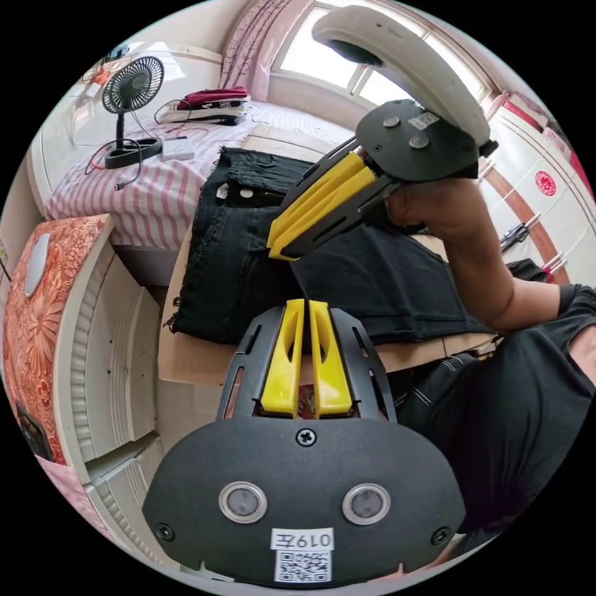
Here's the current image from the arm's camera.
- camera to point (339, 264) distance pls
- about 32.4 centimetres
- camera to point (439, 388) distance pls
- about 28.8 centimetres
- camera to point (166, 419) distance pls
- about 58.7 centimetres
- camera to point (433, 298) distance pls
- about 41.5 centimetres
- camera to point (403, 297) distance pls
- about 34.6 centimetres
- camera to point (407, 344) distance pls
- about 33.4 centimetres
